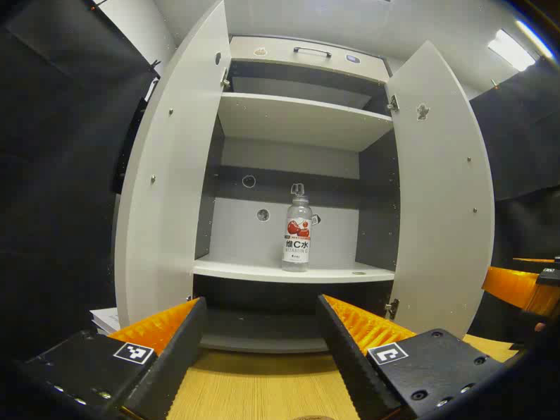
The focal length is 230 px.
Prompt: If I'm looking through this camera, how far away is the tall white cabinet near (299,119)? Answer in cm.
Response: 51.9 centimeters

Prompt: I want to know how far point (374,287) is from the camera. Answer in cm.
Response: 52.0 centimeters

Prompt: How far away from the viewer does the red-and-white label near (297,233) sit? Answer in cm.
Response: 43.7 centimeters

